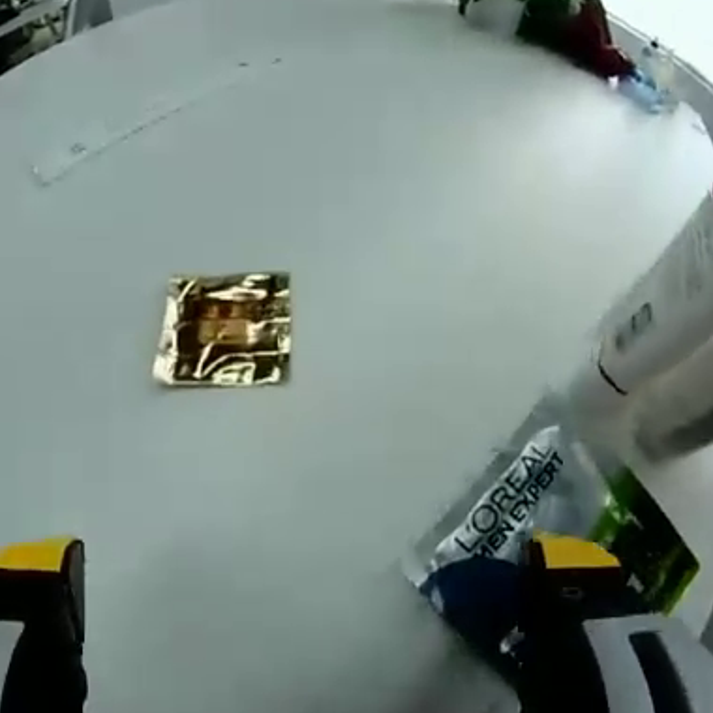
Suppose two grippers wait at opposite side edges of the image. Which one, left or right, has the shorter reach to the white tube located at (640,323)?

Right

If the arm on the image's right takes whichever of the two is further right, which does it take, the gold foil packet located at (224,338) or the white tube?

The white tube

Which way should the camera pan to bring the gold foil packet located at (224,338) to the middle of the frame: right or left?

Left

